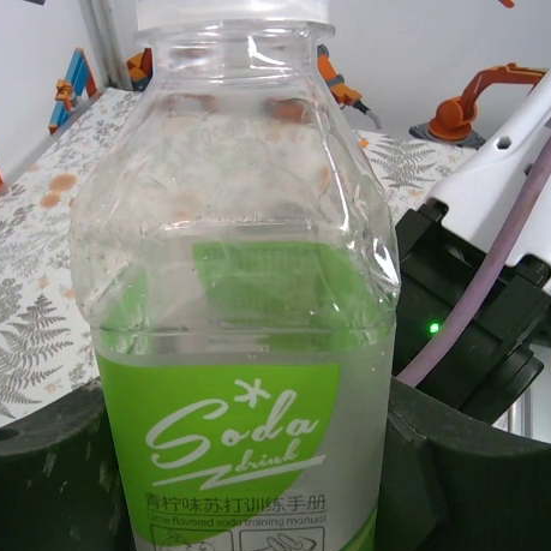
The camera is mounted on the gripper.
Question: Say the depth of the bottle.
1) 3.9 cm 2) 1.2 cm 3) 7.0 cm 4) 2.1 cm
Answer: 3

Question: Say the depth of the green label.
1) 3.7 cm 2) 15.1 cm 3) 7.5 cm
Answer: 3

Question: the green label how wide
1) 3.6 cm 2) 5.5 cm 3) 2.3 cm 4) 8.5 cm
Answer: 1

